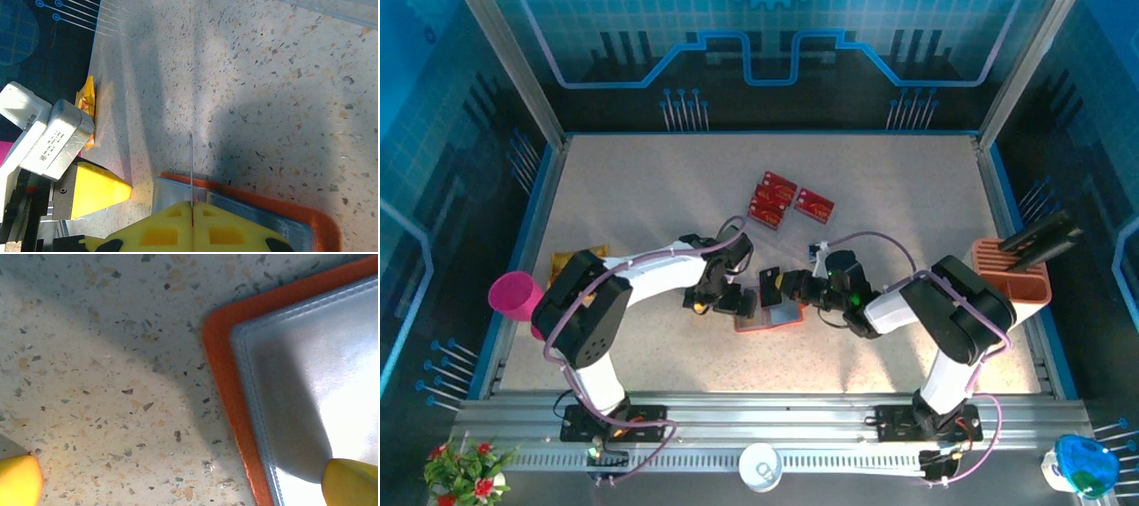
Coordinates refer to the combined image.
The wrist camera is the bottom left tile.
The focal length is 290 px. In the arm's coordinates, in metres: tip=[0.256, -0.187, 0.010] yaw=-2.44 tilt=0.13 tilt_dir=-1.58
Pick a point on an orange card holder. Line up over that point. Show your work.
Orange card holder: at (219, 361)
Spot straight below the gripper: (180, 467)
Error right in the picture ≈ 0.010 m
Error up in the picture ≈ 0.038 m
Picture right, in the arm's axes = (cos(yaw), sin(yaw)) = (cos(-2.44), sin(-2.44)) = (-0.764, -0.645)
Picture up, in the arm's axes = (-sin(yaw), cos(yaw)) = (0.645, -0.764)
Move = error right × picture right + error up × picture up = 0.010 × (-0.764, -0.645) + 0.038 × (0.645, -0.764) = (0.017, -0.035) m
New position = tip + move = (0.256, -0.187) + (0.017, -0.035) = (0.273, -0.222) m
Distance to move = √(0.017² + (-0.035)²) = 0.039 m
Lined up to begin with (within 0.02 m)? 0.039 ≥ 0.02, so no
